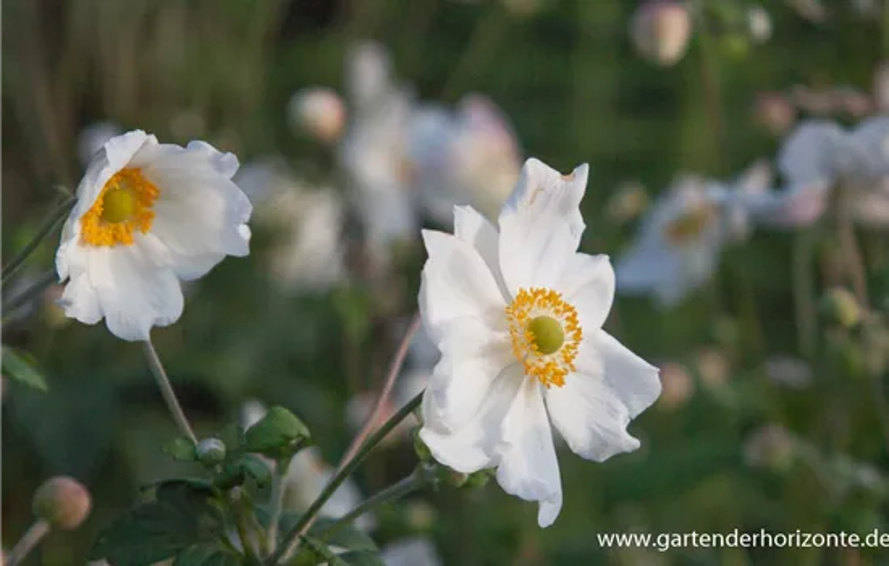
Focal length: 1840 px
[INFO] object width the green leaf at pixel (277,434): 1.2 cm.
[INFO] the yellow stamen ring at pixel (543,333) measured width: 1.4 cm.
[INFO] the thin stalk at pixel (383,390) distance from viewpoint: 36.6 cm.
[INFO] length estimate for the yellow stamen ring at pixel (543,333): 2.0 cm.
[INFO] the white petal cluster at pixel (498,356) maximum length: 7.1 cm.
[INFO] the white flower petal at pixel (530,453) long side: 2.8 cm.
